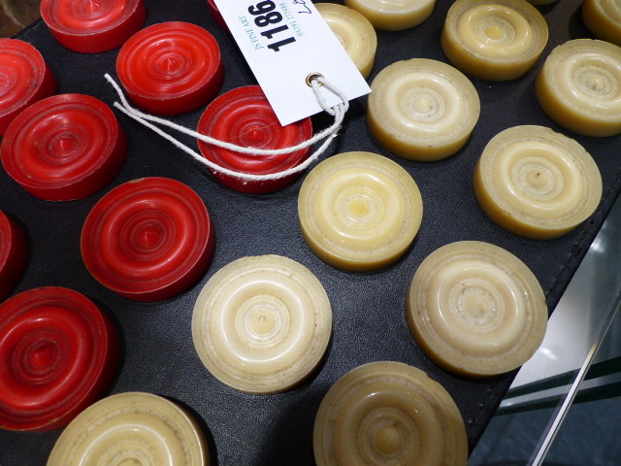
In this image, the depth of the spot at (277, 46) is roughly 0.21m.
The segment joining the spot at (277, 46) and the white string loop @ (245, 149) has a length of 0.04m.
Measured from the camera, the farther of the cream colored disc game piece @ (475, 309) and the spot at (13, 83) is the spot at (13, 83).
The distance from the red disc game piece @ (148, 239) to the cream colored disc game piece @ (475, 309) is 0.09m.
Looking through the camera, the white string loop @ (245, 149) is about 0.19m away.
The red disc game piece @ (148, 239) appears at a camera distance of 0.19m.
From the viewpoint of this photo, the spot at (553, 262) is 0.20m away.
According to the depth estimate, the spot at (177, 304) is 0.19m from the camera.
